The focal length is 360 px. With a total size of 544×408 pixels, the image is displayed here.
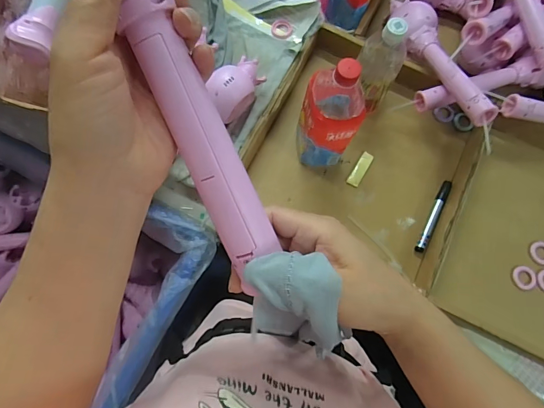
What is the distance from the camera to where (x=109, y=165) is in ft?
0.616

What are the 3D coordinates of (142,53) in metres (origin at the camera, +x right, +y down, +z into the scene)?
(-0.070, -0.081, 0.195)

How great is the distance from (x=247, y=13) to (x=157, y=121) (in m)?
0.542

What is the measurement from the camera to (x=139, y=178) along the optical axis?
20.5 centimetres

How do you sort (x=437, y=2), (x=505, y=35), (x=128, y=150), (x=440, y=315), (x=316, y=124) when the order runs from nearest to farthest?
(x=128, y=150), (x=440, y=315), (x=316, y=124), (x=505, y=35), (x=437, y=2)

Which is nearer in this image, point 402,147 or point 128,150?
point 128,150

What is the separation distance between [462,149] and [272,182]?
0.351m

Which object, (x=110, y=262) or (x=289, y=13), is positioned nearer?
(x=110, y=262)

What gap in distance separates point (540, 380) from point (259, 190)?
534 mm

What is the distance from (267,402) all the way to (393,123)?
0.536 metres

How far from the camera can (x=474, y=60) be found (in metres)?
0.639

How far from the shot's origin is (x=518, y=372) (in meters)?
0.575

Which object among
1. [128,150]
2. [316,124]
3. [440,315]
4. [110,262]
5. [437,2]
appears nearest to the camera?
[128,150]

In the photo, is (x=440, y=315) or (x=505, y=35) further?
(x=505, y=35)

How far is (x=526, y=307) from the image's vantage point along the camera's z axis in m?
0.596

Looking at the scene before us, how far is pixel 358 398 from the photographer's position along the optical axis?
30.0 centimetres

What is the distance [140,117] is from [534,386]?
686 millimetres

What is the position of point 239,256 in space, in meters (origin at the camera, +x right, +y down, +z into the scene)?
(-0.021, 0.034, 0.232)

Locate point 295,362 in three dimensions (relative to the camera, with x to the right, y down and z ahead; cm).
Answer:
(2.0, 14.0, 32.2)

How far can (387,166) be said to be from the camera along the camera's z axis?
2.103 ft

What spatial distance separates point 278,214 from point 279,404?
0.480 feet

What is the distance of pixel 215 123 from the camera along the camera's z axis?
21.0cm

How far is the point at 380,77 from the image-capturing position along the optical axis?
0.573 meters
